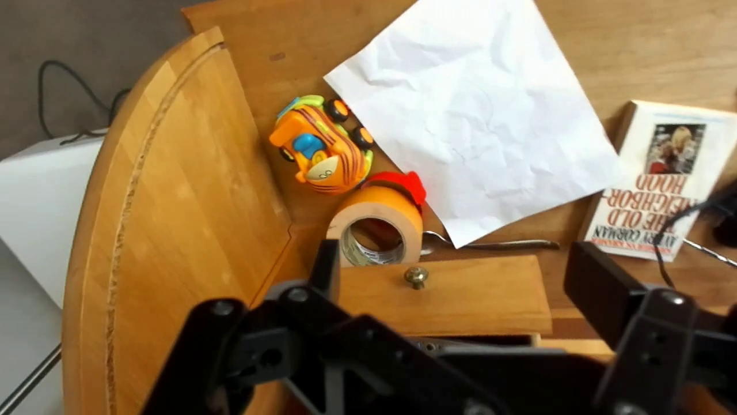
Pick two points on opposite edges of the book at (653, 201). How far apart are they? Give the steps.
Real span ≈ 18.1 cm
Edges: (633, 257), (688, 107)
Apparent span = √((688 - 633)² + (257 - 107)²) = 160 px
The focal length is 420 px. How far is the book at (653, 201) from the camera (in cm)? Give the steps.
Depth = focal length · real span / apparent span = 420 · 18.1 / 160 = 47.5 cm
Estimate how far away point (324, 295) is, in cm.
12.3
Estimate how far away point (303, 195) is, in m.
0.58
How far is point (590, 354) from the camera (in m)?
0.41
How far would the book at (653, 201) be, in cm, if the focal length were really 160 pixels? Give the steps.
Depth = focal length · real span / apparent span = 160 · 18.1 / 160 = 18.1 cm
